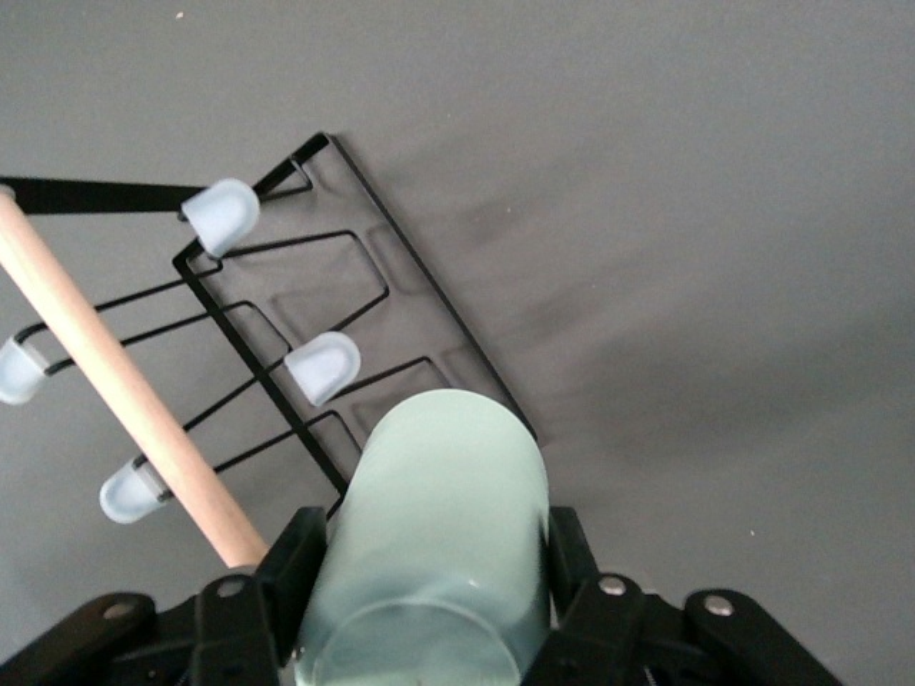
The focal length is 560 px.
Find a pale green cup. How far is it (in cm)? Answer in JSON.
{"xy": [431, 596], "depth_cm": 11.2}
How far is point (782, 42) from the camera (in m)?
0.283
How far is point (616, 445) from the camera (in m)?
0.342
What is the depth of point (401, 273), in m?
0.336
